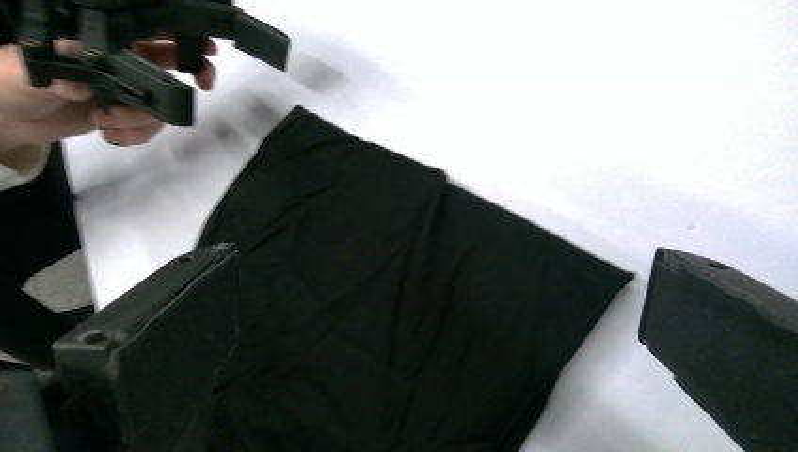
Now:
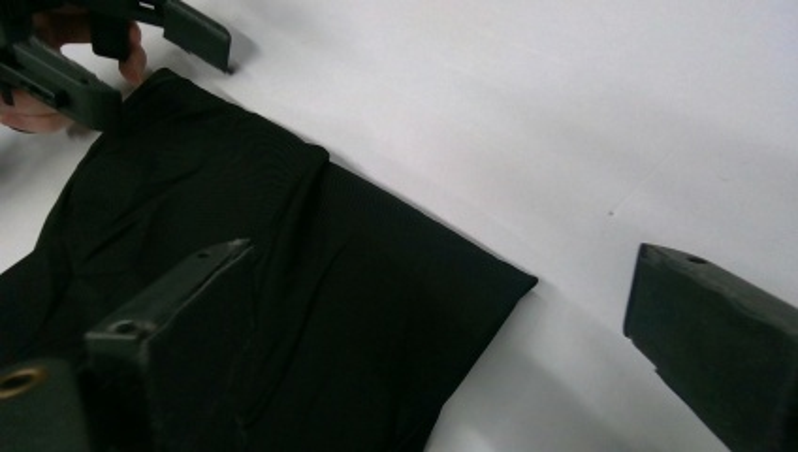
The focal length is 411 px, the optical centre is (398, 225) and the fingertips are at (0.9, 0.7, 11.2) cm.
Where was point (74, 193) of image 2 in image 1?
[230, 201]
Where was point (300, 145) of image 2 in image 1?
[419, 169]
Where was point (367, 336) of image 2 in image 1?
[494, 317]
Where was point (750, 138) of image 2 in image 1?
out of view
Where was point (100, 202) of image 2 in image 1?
[254, 209]
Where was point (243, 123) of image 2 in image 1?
[365, 150]
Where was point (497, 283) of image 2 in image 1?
[599, 278]
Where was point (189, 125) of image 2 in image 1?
[320, 150]
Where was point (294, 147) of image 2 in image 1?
[414, 170]
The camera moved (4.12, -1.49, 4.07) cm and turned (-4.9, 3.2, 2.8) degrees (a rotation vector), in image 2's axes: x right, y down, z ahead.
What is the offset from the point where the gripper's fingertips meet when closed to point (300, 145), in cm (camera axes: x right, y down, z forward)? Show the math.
Same point in image 1: (419, 169)
Lens distortion: small
Corrected for the turn = (419, 169) rotated by (4.9, -3.2, -2.8) degrees = (393, 132)
Shift in x = 393 − 300 = 93 px
Pixels from centre = 393 − 398 = -5 px
Depth = (focal length × move right − pixels from centre × move ahead) / shift = (411 × 4.12 − (-5) × 4.07) / 93 = (1693.32 − (-20.35)) / 93 = 1713.67 / 93 = 18.4 cm
Right of the camera = (x − centre x) × depth / focal length = (300 − 398) × 18.4 / 411 = -4.4 cm
Down from the camera = (y − centre y) × depth / focal length = (145 − 225) × 18.4 / 411 = -3.6 cm
Offset = (right, down, depth) − fingertips = (-4.4, -3.6, 18.4) − (0.9, 0.7, 11.2) = (-5.3, -4.3, 7.2) cm
Is that point where the fingertips would close? no
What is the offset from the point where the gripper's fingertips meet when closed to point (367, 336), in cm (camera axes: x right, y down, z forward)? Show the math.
Same point in image 1: (494, 317)
Lens distortion: small
Corrected for the turn = (494, 317) rotated by (4.9, -3.2, -2.8) degrees = (472, 276)
Shift in x = 472 − 367 = 105 px
Pixels from centre = 472 − 398 = 74 px
Depth = (focal length × move right − pixels from centre × move ahead) / shift = (411 × 4.12 − 74 × 4.07) / 105 = (1693.32 − 301.18) / 105 = 1392.14 / 105 = 13.3 cm
Right of the camera = (x − centre x) × depth / focal length = (367 − 398) × 13.3 / 411 = -1.0 cm
Down from the camera = (y − centre y) × depth / focal length = (336 − 225) × 13.3 / 411 = 3.6 cm
Offset = (right, down, depth) − fingertips = (-1.0, 3.6, 13.3) − (0.9, 0.7, 11.2) = (-1.9, 2.9, 2.1) cm
Is that point where the fingertips would close? no
